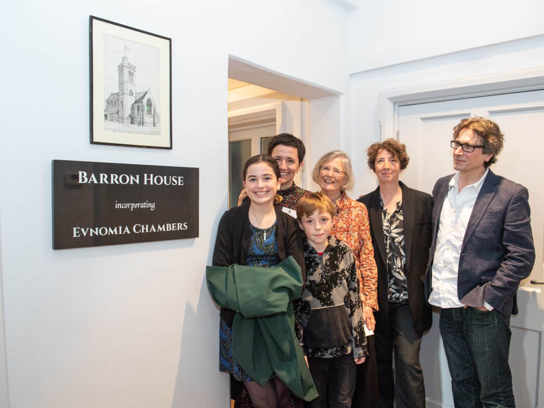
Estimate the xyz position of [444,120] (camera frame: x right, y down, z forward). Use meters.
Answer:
(1.02, -0.50, 2.25)

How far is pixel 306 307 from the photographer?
162 centimetres

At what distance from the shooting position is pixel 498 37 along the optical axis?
196 centimetres

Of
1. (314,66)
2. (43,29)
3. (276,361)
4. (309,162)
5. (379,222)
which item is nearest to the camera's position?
(43,29)

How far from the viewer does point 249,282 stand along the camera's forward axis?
1.43 metres

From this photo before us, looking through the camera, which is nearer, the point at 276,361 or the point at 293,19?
the point at 276,361

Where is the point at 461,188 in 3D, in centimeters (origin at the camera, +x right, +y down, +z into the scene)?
(86, -7, 172)

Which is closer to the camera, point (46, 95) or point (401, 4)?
point (46, 95)

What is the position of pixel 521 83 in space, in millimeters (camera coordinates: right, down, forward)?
(1272, -616, 1925)

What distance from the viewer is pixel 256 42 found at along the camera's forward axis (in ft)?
6.19

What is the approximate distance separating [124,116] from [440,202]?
4.69 ft

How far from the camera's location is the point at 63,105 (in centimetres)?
127

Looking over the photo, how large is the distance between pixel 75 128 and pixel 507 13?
6.90 ft

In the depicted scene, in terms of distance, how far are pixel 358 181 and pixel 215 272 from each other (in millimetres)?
1392

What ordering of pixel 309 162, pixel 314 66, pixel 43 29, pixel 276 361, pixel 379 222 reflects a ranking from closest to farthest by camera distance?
pixel 43 29 < pixel 276 361 < pixel 379 222 < pixel 314 66 < pixel 309 162

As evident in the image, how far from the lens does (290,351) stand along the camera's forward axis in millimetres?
1476

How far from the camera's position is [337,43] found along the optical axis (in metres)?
2.44

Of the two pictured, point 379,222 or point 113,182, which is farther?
point 379,222

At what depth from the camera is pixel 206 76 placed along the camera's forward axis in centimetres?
166

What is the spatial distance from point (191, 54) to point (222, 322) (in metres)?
1.14

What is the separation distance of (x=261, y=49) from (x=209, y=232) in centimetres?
95

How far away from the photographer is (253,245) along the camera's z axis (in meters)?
1.57

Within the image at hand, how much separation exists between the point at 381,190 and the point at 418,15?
3.67 ft
